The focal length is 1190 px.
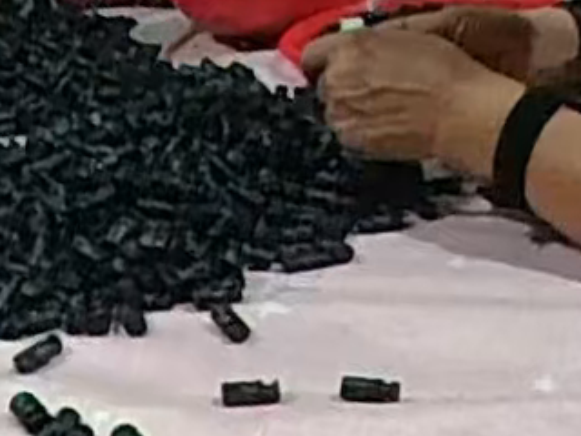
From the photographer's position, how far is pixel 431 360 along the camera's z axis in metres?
0.56

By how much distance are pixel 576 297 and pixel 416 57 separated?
176 millimetres

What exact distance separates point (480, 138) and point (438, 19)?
15.0 cm

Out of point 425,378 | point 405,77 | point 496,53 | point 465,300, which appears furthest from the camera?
point 496,53

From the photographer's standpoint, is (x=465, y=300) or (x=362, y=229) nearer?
(x=465, y=300)

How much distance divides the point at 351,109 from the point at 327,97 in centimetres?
2.1

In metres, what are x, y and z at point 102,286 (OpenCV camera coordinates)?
(-0.104, 0.038, 0.661)

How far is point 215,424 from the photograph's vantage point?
53.9cm

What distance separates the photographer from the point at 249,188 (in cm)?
72.6

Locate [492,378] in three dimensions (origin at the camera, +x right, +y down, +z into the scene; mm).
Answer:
(91, 72, 542)

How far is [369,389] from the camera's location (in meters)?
0.55

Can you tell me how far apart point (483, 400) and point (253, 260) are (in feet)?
0.63

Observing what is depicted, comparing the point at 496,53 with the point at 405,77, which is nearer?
the point at 405,77

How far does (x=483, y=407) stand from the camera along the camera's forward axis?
1.711 ft

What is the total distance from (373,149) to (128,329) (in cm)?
18.0

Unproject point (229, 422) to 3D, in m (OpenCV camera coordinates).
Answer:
(-0.027, 0.091, 0.539)

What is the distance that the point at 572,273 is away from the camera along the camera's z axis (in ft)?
2.06

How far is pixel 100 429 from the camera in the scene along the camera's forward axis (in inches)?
21.54

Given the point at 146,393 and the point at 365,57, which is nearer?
the point at 146,393

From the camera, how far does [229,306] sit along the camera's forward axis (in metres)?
0.63

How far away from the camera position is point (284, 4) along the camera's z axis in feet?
3.55

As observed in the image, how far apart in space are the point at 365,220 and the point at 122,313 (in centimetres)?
15.6

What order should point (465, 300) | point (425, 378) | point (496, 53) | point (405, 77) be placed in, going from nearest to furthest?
point (425, 378), point (465, 300), point (405, 77), point (496, 53)
